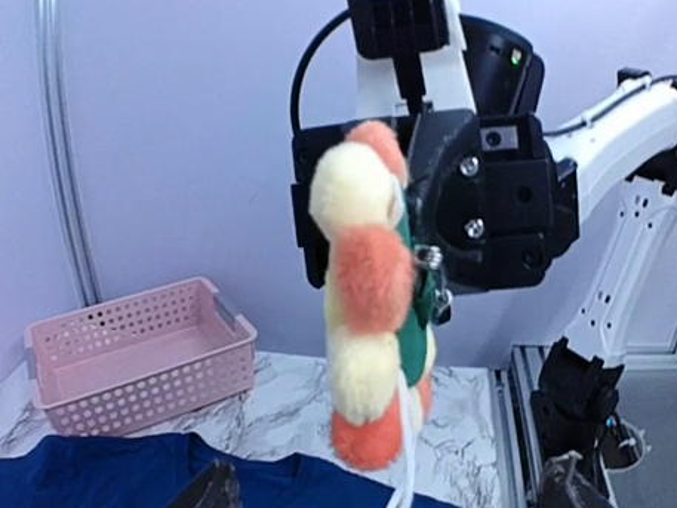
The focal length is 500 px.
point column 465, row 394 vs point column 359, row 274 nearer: point column 359, row 274
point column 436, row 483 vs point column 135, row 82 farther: point column 135, row 82
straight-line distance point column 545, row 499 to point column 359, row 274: 5.8 centimetres
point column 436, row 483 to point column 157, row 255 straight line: 56.4 centimetres
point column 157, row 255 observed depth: 81.1 centimetres
